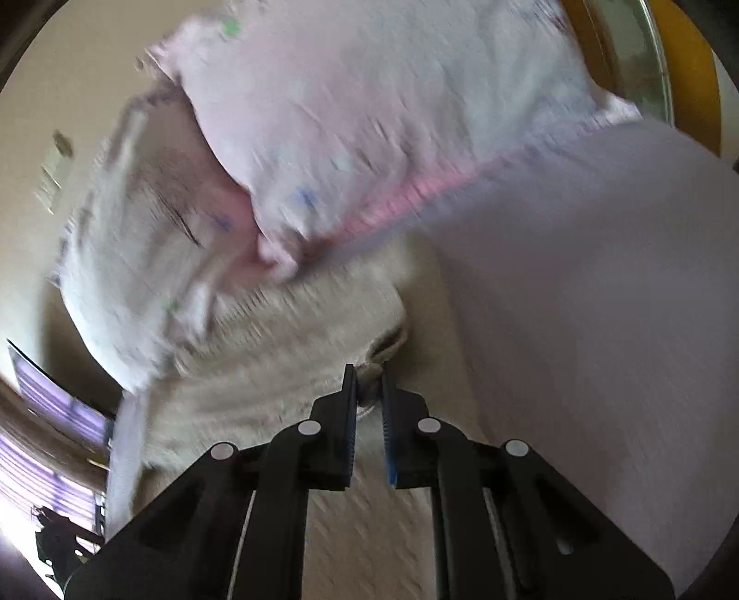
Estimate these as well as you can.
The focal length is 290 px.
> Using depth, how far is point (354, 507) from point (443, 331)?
Estimated: 11.8 centimeters.
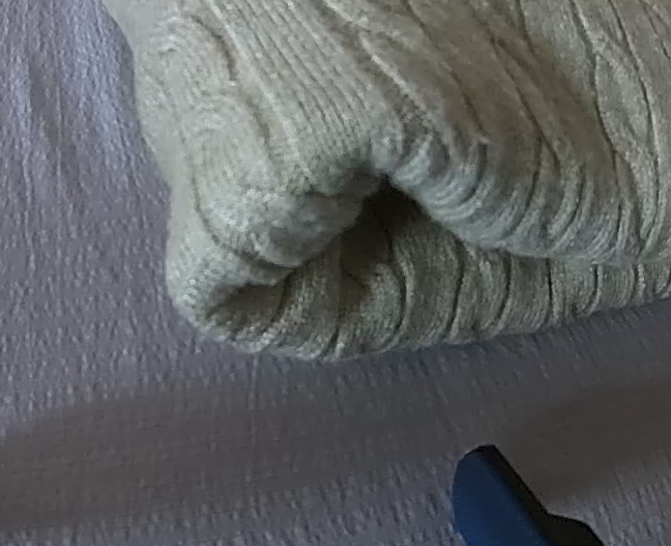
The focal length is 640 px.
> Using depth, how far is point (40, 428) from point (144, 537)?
Estimated: 3.1 centimeters.
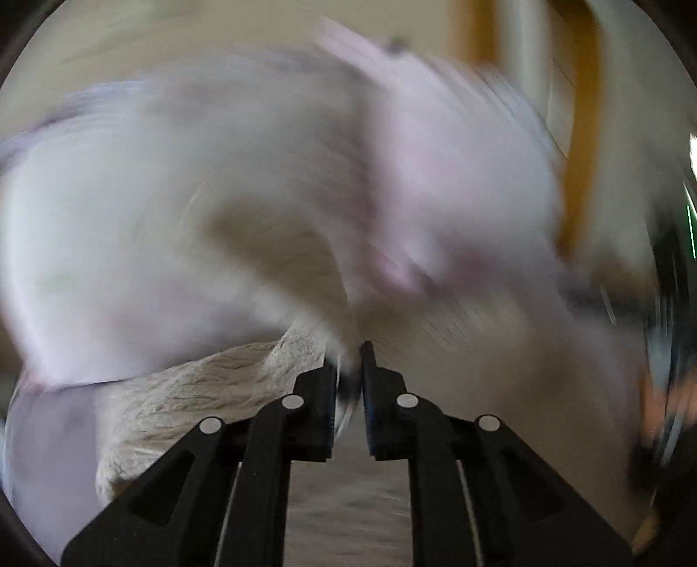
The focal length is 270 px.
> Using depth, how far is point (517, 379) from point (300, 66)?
Estimated: 41.4 centimeters.
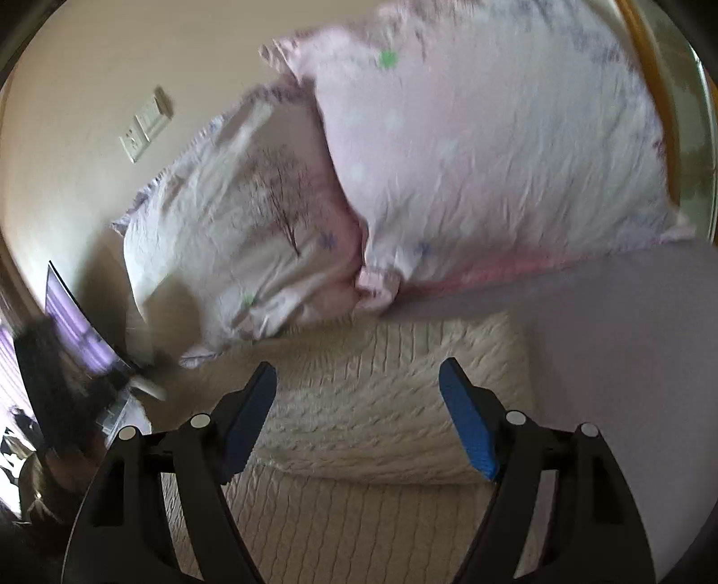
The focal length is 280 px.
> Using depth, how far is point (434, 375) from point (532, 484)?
Estimated: 18.8 centimeters.
